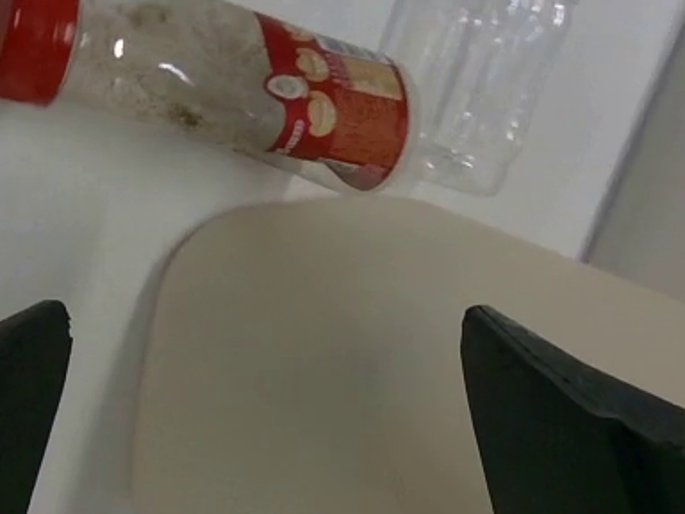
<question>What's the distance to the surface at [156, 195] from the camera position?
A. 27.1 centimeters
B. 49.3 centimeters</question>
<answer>A</answer>
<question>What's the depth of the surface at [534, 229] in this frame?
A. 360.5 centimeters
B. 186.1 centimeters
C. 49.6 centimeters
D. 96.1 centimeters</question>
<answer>C</answer>
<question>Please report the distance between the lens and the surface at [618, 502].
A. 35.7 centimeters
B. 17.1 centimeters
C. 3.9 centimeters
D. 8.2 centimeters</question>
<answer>D</answer>
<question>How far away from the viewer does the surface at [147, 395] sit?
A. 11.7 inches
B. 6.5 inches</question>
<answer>A</answer>
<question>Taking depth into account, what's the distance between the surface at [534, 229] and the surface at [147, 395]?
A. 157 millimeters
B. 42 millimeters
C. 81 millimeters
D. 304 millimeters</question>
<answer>D</answer>
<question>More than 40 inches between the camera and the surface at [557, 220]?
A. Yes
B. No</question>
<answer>B</answer>
